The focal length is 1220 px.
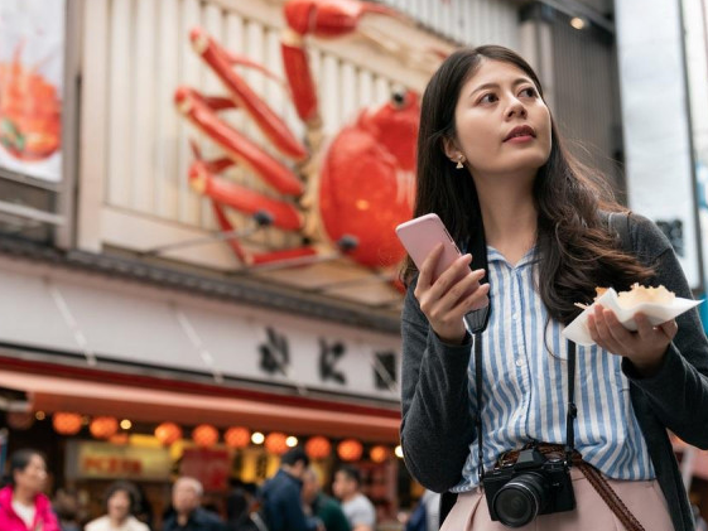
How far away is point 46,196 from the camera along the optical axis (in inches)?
529

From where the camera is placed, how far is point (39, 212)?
1283 cm

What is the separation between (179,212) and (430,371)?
1339cm

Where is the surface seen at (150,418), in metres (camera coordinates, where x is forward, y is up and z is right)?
(12.32, -1.54, -2.05)

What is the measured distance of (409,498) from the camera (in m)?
18.2

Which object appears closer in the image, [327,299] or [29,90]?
[29,90]

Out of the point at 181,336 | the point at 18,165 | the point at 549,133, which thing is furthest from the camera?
the point at 181,336

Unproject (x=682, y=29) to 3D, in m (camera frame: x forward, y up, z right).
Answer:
(7.21, 1.40, 1.94)

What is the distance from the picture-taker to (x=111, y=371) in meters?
13.2

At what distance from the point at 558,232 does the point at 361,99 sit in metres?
16.5

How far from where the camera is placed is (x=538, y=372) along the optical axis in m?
2.03

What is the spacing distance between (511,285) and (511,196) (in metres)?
0.18

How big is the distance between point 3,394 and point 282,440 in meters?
3.90

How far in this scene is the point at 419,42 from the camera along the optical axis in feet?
64.2

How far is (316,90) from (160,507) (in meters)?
5.76

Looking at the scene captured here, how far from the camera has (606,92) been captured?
71.7 ft

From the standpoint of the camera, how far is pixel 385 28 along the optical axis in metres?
18.8

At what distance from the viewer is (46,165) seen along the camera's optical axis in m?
12.7

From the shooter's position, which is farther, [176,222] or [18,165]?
[176,222]

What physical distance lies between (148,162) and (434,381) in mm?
13158

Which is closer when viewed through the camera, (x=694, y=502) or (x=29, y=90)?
(x=29, y=90)

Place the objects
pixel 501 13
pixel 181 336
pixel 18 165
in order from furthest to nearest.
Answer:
pixel 501 13
pixel 181 336
pixel 18 165

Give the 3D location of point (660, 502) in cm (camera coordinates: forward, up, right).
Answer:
(198, -39, 50)
